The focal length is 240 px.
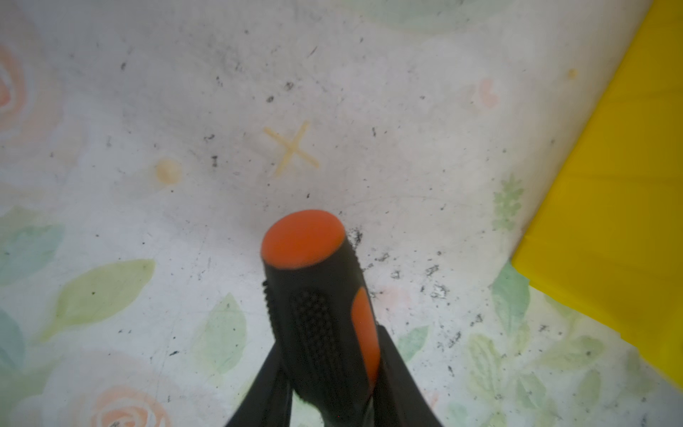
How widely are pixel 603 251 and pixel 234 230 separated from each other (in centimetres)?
18.5

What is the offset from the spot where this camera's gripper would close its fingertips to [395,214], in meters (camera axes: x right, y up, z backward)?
(0.038, 0.046, -0.050)

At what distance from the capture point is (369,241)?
144 mm

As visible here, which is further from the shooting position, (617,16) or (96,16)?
(617,16)

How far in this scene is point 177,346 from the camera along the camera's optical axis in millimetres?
135

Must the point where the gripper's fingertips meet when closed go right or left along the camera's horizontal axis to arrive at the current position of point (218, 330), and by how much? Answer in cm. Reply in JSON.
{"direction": "left", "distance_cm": 6.5}

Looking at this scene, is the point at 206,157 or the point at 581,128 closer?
the point at 206,157

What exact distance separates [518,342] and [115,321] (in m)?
0.257

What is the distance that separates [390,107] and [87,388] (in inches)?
8.66

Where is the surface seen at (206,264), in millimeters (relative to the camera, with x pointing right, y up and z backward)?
(-69, -30, -131)

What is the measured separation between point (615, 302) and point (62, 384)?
274mm

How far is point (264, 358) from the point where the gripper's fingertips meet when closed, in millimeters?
74

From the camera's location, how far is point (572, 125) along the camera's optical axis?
154mm

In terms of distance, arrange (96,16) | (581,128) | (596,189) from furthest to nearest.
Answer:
(581,128) > (596,189) > (96,16)

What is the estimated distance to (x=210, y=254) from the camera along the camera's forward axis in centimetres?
13.0

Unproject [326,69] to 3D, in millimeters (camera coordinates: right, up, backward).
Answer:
(-4, 67, -127)

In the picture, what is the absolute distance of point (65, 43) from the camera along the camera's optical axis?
0.107 metres

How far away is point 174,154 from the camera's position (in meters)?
0.121

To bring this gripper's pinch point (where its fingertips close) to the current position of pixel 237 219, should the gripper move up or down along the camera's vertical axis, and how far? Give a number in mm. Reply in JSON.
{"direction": "up", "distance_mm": 44}

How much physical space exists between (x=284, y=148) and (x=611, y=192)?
17.2 centimetres

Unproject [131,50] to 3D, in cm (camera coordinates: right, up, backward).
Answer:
(-9.4, 6.8, -11.2)

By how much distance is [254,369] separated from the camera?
0.474 feet

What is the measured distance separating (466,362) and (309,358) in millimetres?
166

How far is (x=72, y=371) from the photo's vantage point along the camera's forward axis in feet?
0.420

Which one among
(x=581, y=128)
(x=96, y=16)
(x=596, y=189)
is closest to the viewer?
(x=96, y=16)

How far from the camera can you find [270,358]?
0.076 meters

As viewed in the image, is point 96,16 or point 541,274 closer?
point 96,16
